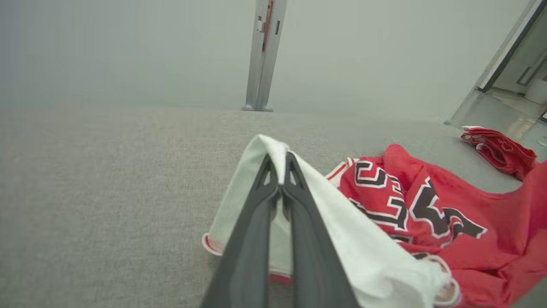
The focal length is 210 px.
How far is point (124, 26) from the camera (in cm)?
50.5
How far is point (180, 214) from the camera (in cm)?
19.4
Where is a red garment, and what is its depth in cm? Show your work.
Pixel: (502, 153)
Endpoints: (489, 162), (504, 135)
Size in the image = sqrt((504 - 489)^2 + (162 - 135)^2) = 31 px
Real size: about 6.1 cm
Distance from the camera = focal length * real size / size in the image = 210 * 6.1 / 31 = 41.3 cm
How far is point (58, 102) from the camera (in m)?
0.563
